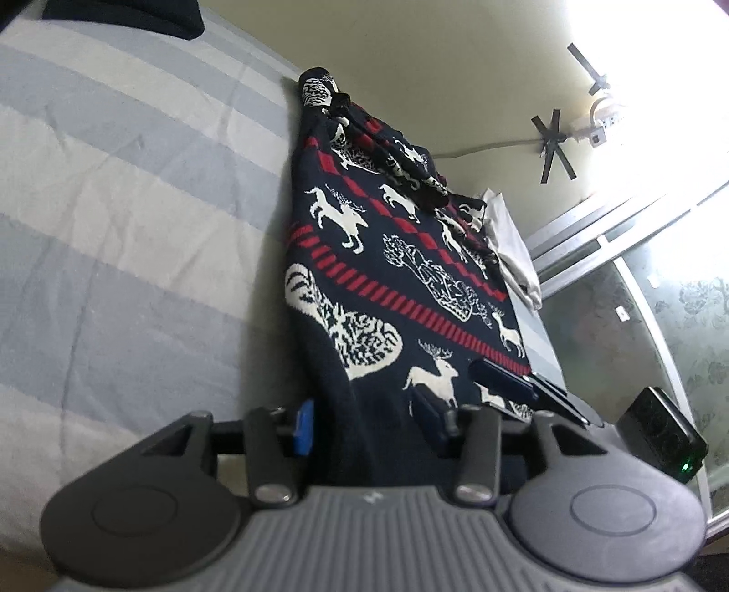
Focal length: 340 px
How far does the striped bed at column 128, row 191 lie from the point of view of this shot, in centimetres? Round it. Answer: 13 cm
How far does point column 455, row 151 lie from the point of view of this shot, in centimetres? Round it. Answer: 65 cm
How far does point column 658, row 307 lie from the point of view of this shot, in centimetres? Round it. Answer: 60 cm
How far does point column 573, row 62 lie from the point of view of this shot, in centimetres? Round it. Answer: 46 cm
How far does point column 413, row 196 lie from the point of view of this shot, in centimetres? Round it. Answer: 40 cm
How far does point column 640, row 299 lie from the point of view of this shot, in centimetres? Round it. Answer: 64 cm
